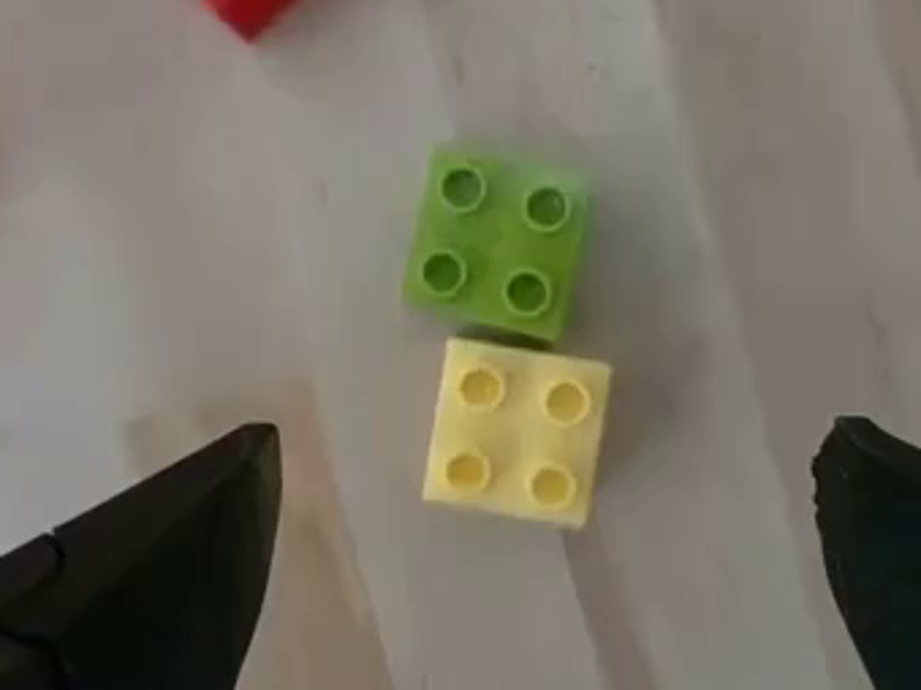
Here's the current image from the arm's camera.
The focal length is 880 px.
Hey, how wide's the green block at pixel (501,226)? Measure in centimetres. 3.1 cm.
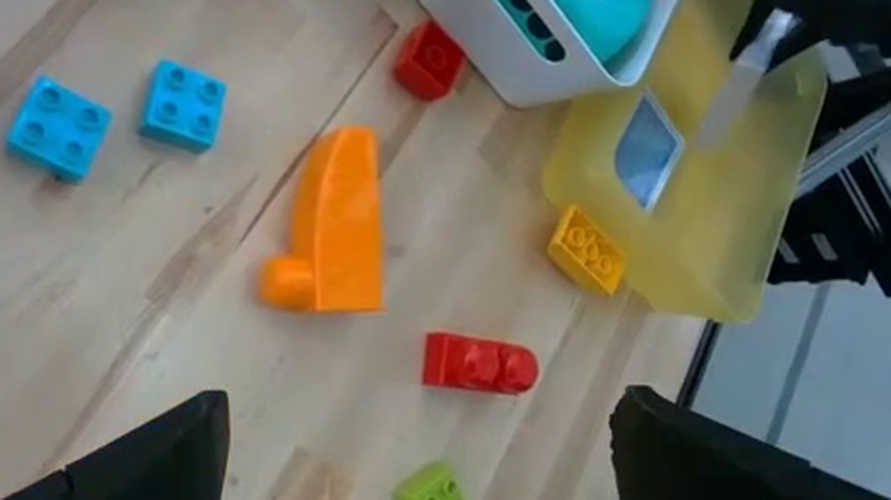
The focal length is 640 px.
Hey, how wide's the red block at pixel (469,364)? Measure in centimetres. 2.8 cm.
